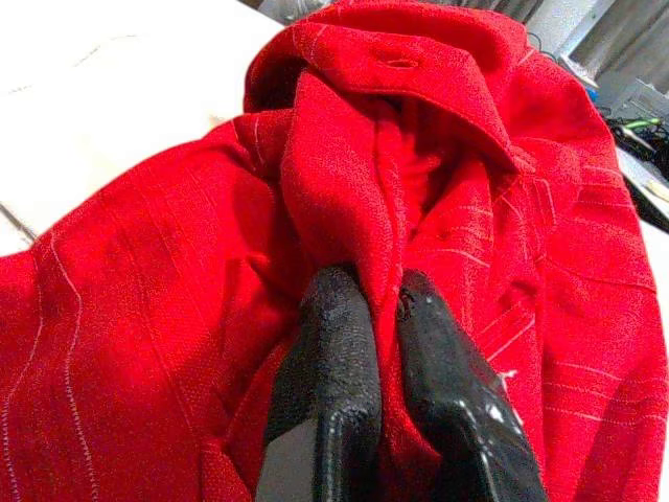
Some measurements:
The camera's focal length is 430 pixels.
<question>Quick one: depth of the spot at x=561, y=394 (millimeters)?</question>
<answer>The spot at x=561, y=394 lies at roughly 120 millimeters from the camera.</answer>
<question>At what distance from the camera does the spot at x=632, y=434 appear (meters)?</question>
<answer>The distance between the lens and the spot at x=632, y=434 is 0.114 meters.</answer>
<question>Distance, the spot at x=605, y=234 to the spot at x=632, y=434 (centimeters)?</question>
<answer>The actual distance between the spot at x=605, y=234 and the spot at x=632, y=434 is close to 7.1 centimeters.</answer>
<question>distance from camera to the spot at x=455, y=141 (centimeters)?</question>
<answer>The spot at x=455, y=141 lies at roughly 11.8 centimeters from the camera.</answer>
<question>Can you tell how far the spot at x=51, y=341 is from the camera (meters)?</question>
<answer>The spot at x=51, y=341 sits 0.101 meters from the camera.</answer>
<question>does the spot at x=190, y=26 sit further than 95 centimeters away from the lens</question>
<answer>no</answer>
